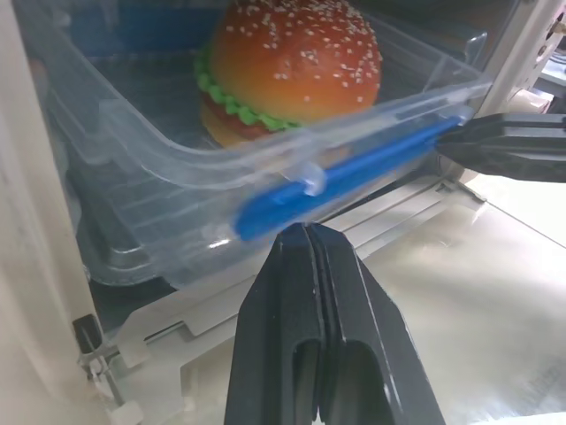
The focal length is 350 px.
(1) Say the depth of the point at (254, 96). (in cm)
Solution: Looks like 18.3 cm.
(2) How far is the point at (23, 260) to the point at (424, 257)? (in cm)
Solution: Straight line: 21.1 cm.
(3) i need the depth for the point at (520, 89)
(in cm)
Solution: I'd estimate 22.7 cm.
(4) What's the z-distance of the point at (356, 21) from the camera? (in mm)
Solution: It's about 190 mm away.
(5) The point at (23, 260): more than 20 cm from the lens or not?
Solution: no
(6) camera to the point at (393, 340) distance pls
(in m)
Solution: 0.060 m from the camera.
